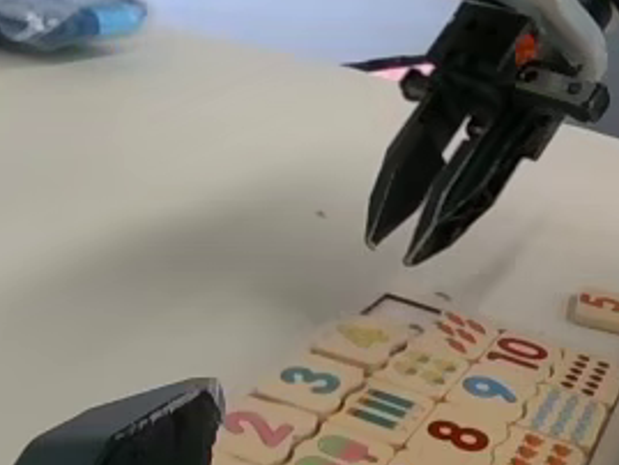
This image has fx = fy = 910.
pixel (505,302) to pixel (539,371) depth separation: 0.069 m
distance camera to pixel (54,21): 0.714 m
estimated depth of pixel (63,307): 0.363 m
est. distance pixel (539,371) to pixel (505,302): 0.072 m
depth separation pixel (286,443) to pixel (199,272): 0.120 m
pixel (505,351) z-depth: 0.360 m
